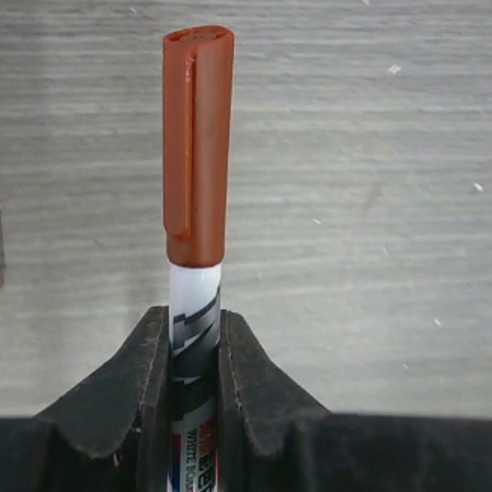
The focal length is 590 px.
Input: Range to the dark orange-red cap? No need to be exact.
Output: Maybe 4 in.
